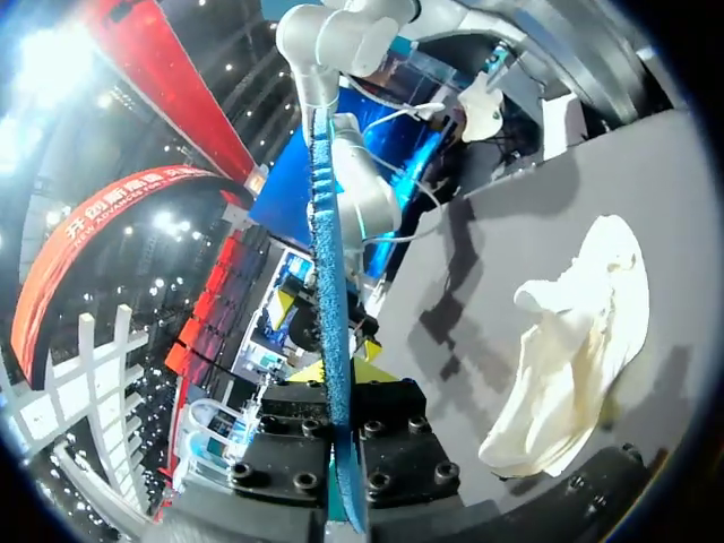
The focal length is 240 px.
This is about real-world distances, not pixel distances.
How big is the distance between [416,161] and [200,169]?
471.7 centimetres

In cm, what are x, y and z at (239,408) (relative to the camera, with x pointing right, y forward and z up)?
(-320.0, 528.8, -383.3)

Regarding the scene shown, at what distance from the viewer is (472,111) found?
5.030 feet

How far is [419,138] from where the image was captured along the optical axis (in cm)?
240.8

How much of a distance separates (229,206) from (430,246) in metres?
6.607

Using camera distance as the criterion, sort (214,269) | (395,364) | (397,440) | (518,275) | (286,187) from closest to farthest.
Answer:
(397,440), (518,275), (395,364), (286,187), (214,269)

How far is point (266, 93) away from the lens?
4.619 meters

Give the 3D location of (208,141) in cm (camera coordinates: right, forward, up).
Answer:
(-296.5, 368.8, 262.3)

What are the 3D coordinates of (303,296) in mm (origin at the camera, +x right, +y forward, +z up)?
(-64, 294, -33)

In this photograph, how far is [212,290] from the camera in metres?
5.865

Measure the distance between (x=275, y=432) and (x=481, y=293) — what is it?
447mm

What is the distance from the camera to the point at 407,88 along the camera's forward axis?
3.942 meters

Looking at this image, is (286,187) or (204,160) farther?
(204,160)

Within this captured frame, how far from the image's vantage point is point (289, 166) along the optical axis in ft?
7.037

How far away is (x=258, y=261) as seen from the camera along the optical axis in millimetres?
6233

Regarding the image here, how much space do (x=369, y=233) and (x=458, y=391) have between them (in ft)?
1.084

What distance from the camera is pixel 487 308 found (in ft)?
1.261

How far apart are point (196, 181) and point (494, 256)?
216.71 inches

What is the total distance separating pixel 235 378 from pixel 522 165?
729.4 cm

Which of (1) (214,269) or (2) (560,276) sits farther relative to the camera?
(1) (214,269)

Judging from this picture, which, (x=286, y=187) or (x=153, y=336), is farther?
(x=153, y=336)

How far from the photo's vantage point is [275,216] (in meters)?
2.188

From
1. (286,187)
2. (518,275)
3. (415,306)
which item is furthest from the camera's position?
(286,187)
